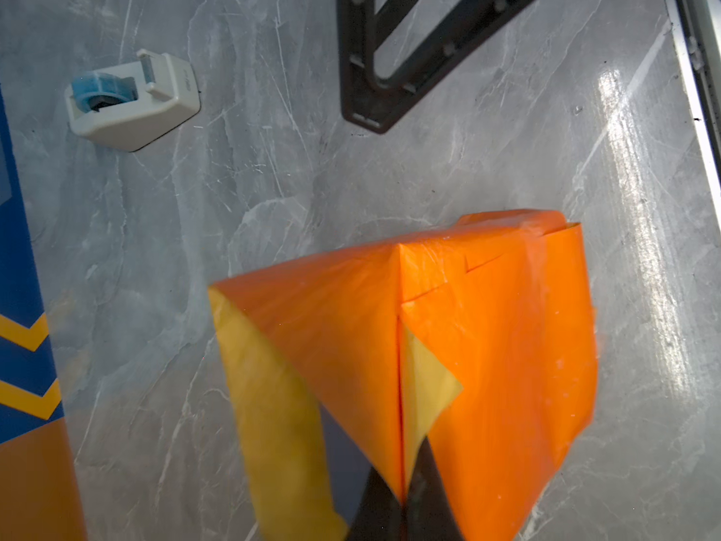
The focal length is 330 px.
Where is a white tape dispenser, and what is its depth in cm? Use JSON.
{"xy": [128, 102], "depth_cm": 31.1}
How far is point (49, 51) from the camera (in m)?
0.395
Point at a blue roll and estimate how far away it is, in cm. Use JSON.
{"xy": [99, 90], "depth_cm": 29.9}
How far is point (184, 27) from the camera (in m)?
0.337
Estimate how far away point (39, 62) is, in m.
0.401
